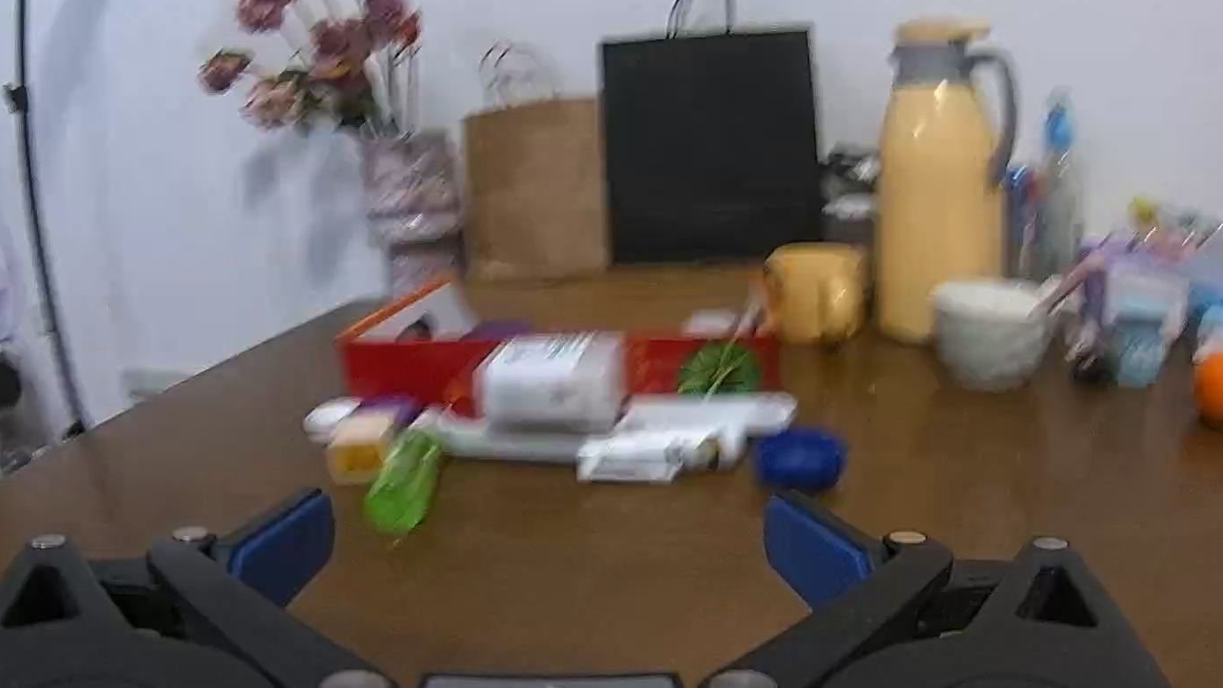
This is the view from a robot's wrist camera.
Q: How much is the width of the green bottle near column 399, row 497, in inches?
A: I'd estimate 1.3 inches.
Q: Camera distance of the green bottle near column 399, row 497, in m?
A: Estimated at 0.348 meters.
